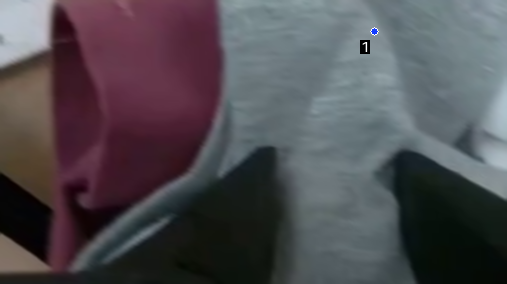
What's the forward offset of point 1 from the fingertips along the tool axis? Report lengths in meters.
about 0.015 metres
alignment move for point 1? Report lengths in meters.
right: 0.008 metres, then up: 0.027 metres
